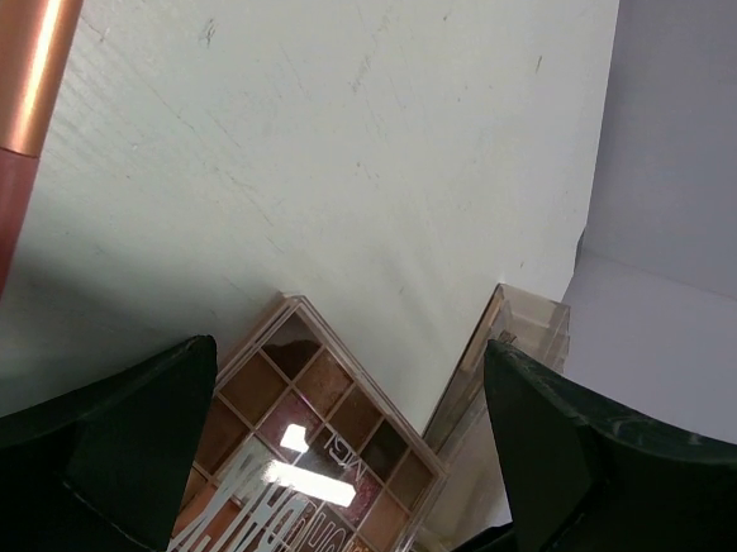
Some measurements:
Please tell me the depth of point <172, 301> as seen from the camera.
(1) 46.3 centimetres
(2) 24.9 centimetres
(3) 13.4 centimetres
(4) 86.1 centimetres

3

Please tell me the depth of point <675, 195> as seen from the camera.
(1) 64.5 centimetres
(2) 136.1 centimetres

1

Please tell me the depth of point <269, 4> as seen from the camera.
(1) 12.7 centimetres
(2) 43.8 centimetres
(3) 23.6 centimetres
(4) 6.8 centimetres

1

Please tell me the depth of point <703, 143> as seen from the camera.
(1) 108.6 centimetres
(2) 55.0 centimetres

2

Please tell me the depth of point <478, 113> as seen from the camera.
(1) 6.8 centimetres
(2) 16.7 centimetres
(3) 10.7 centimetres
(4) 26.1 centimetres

4

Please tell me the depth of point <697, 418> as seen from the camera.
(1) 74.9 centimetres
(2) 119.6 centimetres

1

